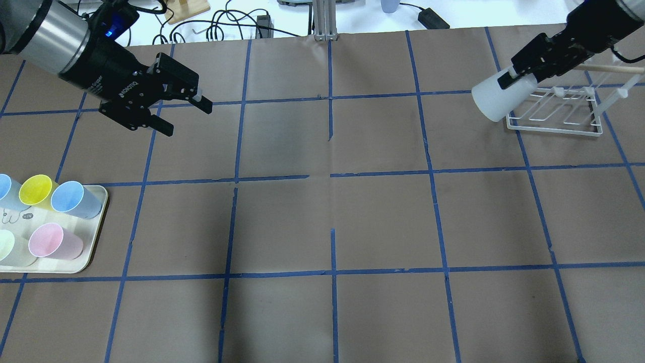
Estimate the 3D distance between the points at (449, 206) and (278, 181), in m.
0.418
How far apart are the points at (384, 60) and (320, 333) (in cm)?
75.5
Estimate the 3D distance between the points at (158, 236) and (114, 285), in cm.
13.8
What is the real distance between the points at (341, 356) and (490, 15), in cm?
114.6
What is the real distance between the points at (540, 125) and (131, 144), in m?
1.079
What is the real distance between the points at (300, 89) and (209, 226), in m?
0.448
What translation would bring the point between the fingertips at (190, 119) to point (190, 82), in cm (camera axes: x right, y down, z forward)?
3.1, -3.6, -8.1
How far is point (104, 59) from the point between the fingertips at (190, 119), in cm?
15.1
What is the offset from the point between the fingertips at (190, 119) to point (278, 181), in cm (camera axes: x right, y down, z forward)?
9.6, 9.8, 33.0
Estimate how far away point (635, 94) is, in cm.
93.2
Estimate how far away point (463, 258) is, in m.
0.780
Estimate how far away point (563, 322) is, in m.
0.720
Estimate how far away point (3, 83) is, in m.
1.078
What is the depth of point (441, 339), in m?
0.718
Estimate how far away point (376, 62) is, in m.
1.029
